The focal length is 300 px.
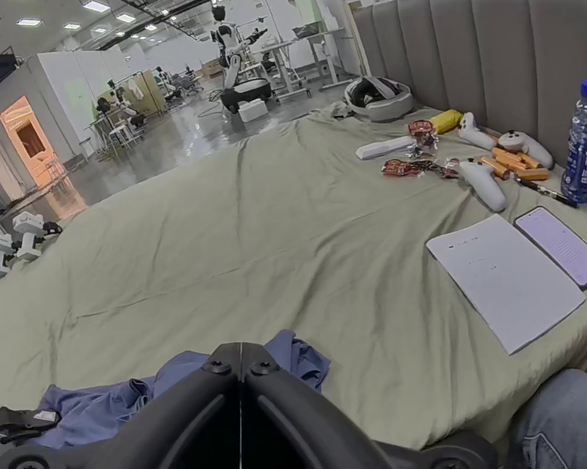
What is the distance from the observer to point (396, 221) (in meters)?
0.511

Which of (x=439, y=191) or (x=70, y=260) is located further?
(x=70, y=260)

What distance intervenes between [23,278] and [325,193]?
1027 millimetres

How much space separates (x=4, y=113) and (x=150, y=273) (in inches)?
329.37

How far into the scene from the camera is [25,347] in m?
0.467

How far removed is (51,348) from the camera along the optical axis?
454 mm

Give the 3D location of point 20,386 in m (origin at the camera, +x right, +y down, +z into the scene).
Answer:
(-0.511, 0.312, 0.377)

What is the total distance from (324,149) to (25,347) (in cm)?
91.8

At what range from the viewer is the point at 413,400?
0.277 m

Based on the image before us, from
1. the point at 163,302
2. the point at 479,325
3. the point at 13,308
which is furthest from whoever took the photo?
the point at 13,308

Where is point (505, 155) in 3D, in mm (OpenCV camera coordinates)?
(451, -154, 533)

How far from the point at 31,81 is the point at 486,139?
8283 millimetres

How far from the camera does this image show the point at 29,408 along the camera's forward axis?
13.16 inches

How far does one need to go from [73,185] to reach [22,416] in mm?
5466

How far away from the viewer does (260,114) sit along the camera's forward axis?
11.443 feet

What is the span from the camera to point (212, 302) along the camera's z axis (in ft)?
1.550

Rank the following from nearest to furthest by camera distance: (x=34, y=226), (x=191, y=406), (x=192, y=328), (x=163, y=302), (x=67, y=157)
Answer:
(x=191, y=406) < (x=192, y=328) < (x=163, y=302) < (x=34, y=226) < (x=67, y=157)

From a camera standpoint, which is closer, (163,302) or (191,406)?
(191,406)

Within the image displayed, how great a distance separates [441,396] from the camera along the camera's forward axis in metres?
0.269

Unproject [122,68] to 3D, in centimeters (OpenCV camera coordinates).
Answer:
(-398.0, -403.6, 578.9)

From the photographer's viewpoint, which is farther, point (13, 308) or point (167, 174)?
point (167, 174)

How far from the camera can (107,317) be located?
500 mm

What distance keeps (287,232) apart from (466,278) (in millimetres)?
322
